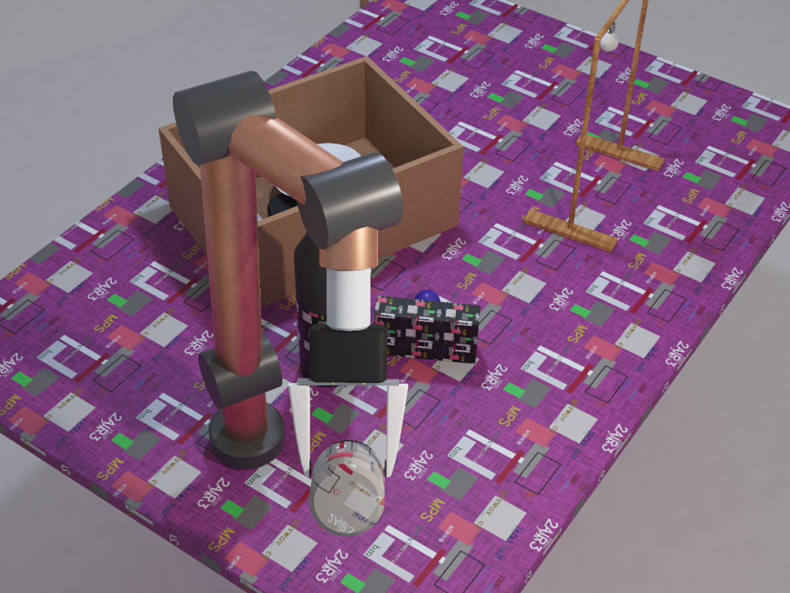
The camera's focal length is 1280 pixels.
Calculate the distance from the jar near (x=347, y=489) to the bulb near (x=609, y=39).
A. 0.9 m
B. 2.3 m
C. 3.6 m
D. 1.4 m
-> A. 0.9 m
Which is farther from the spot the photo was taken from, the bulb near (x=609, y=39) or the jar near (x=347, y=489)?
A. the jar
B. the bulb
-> B. the bulb
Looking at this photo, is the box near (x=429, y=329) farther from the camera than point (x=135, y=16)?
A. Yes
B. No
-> B. No
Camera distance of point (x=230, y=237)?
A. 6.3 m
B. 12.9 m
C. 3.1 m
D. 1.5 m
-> D. 1.5 m
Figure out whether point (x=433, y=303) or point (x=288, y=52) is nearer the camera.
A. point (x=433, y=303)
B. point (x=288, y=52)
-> A. point (x=433, y=303)
